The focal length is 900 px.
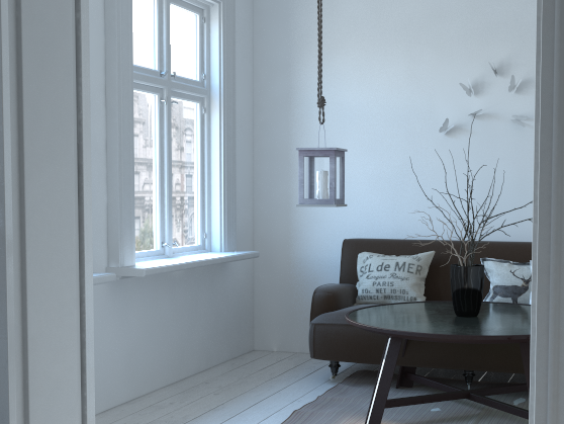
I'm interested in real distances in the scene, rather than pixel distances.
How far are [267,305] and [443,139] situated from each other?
173 cm

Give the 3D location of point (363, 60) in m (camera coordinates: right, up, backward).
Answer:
(0.56, 1.04, -6.15)

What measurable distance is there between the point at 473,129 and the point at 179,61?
1943mm

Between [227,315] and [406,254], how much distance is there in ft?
4.23

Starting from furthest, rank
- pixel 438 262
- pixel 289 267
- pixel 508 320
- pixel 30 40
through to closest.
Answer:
pixel 289 267
pixel 438 262
pixel 508 320
pixel 30 40

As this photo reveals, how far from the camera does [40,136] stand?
2422 millimetres

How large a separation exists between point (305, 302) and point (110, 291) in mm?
1895

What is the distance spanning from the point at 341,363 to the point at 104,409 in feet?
5.86

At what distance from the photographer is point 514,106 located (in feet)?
18.9

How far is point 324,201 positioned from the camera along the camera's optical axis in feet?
15.9

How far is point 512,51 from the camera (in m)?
5.77

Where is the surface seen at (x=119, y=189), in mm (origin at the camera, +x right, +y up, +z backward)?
(-836, 113, -4754)

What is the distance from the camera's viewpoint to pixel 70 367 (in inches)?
99.9

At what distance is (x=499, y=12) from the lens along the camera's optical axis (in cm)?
580

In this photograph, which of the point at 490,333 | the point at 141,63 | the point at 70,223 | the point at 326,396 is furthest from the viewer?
the point at 141,63

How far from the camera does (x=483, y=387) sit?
5172mm

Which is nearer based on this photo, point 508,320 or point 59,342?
point 59,342

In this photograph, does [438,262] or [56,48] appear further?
[438,262]

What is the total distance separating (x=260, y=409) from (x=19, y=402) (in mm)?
2489

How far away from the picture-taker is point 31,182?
2387 mm

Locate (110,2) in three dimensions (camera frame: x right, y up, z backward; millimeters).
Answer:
(-869, 1067, -4734)

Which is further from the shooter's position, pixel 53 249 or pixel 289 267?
pixel 289 267

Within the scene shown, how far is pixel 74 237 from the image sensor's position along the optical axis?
2.56 m
